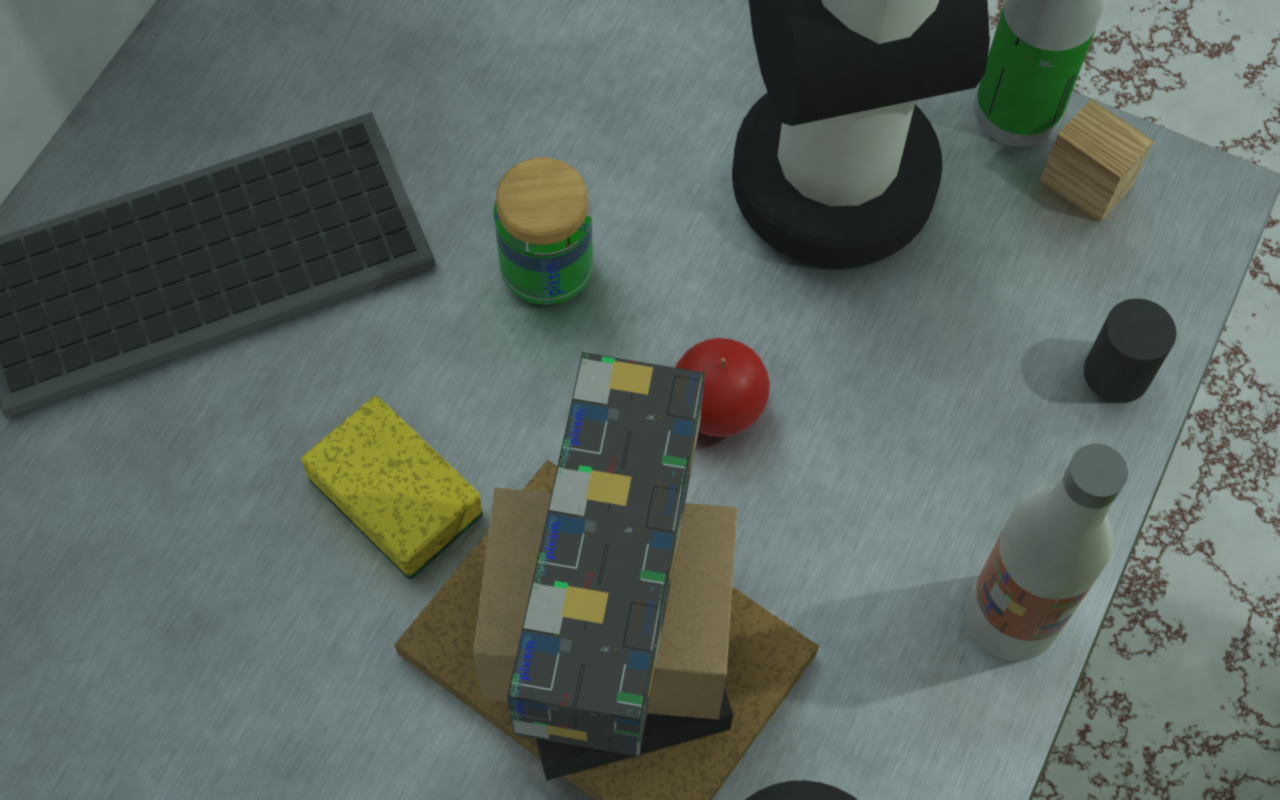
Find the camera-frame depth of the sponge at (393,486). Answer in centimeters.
115.9 cm.
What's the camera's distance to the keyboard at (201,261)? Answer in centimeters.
124.8 cm.
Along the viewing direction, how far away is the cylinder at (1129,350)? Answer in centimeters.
117.3 cm.
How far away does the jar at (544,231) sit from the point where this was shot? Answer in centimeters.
117.1 cm.
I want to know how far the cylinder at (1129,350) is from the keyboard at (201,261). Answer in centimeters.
61.7 cm.
